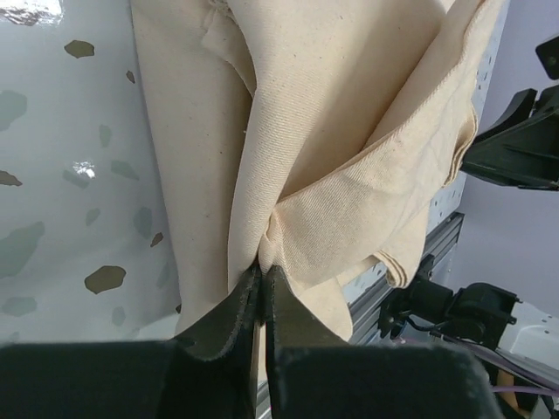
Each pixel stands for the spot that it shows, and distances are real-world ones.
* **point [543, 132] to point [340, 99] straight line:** 245 mm
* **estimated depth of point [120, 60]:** 141 mm
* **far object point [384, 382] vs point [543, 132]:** point [543, 132]
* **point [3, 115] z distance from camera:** 117 mm
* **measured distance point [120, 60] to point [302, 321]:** 129 mm
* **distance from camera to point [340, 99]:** 153 mm
